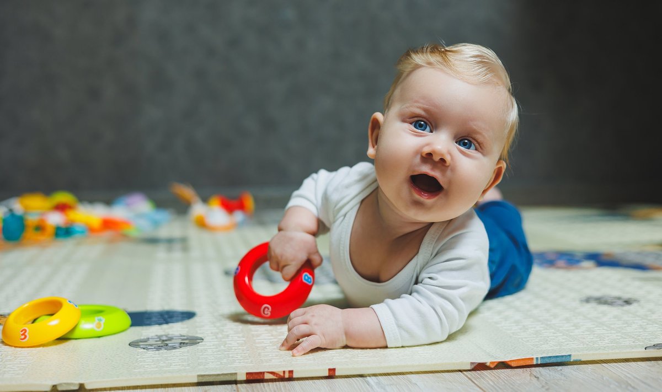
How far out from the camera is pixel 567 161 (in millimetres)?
2465

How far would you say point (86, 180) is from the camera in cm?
216

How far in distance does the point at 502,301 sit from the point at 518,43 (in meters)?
1.65

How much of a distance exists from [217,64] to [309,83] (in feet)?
1.05

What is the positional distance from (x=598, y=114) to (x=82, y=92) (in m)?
1.87

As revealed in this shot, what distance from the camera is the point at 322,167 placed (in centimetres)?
228

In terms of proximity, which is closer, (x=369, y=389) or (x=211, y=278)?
(x=369, y=389)

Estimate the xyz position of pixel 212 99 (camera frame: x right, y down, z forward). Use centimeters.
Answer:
(-41, -33, 220)

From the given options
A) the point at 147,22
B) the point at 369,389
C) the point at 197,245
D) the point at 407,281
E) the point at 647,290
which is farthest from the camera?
the point at 147,22

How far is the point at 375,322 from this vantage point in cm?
72

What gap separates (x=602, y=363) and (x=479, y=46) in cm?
39

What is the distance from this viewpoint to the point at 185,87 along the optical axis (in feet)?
7.16

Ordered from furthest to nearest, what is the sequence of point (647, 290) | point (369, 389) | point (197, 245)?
1. point (197, 245)
2. point (647, 290)
3. point (369, 389)

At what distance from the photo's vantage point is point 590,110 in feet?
8.02

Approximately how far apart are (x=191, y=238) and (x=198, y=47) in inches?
33.7

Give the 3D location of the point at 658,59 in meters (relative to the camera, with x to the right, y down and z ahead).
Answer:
(1.25, -0.52, 2.45)

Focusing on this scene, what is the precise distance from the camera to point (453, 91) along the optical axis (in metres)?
0.72

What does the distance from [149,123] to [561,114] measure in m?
1.50

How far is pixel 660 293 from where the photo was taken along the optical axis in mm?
966

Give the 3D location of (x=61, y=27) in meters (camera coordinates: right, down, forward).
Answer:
(-0.88, -0.55, 2.10)

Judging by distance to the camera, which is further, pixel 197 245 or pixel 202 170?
pixel 202 170

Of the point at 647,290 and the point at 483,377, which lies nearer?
the point at 483,377

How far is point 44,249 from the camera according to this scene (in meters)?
1.39
